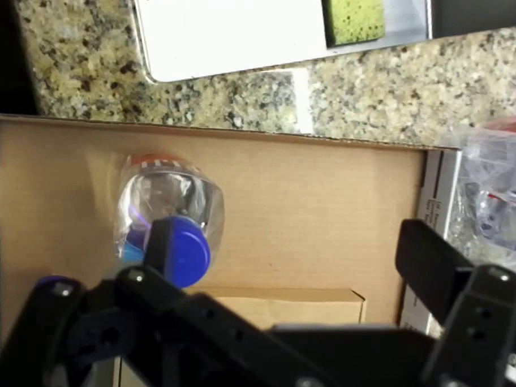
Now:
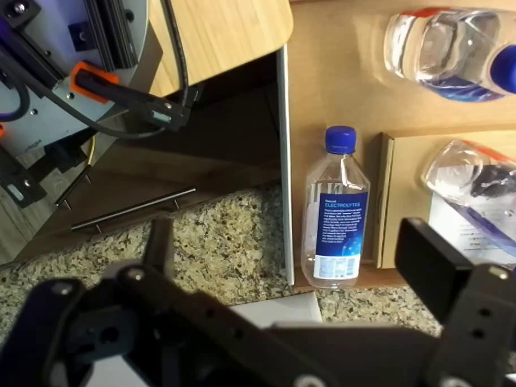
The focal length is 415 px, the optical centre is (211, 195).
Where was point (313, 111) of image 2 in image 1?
[33, 252]
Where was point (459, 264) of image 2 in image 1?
on the gripper
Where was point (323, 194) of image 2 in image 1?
hidden
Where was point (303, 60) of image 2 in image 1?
[21, 189]
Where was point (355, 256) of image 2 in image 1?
out of view
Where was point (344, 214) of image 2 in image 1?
out of view
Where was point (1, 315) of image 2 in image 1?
out of view
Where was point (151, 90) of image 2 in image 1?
out of view
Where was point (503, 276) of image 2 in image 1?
on the gripper
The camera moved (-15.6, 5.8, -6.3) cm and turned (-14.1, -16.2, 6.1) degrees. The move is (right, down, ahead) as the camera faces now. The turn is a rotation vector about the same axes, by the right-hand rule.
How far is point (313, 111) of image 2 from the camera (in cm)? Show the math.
Match in image 1: (33, 252)
Lens distortion: small
With the camera's turn undone = (33, 252) rotated by (14.1, 16.2, -6.1) degrees = (162, 160)
Shift in x = 162 − 313 = -151 px
Pixels from centre = 162 − 211 = -49 px
Depth = (focal length × move right − pixels from centre × move ahead) ÷ shift = (415 × (-15.6) − (-49) × (-6.3)) ÷ (-151) = (-6474 − 308.7) ÷ (-151) = -6782.7 ÷ (-151) = 44.9 cm
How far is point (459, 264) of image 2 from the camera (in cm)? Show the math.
Match in image 1: it moves with the camera, so can't triangulate
Estimated depth ≈ 12.5 cm
